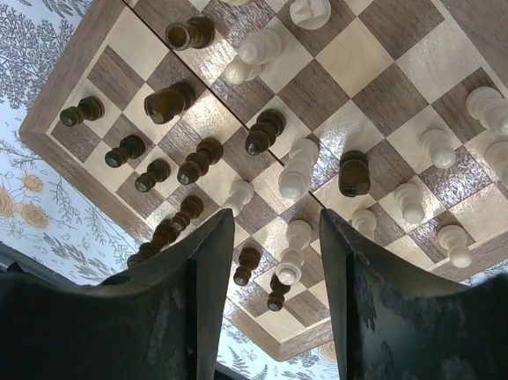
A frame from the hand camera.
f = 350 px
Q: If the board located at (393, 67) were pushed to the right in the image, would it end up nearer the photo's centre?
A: No
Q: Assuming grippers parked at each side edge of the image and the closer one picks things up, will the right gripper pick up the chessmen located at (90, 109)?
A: No
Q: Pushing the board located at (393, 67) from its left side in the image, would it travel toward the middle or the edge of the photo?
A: The edge
